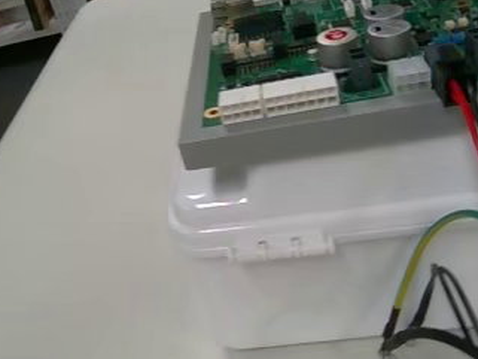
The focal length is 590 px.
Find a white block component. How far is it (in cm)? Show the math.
Location: (408, 75)
Endpoints: (389, 78), (428, 71)
Size in the image = √((428 − 389)² + (78 − 71)²) = 40 px
Real size ≈ 1.6 cm
Distance from the camera = focal length × real size ÷ size in the image = 590 × 1.6 ÷ 40 = 23.6 cm
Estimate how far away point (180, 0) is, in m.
0.92
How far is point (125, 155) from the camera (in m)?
0.56
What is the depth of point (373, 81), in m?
0.25
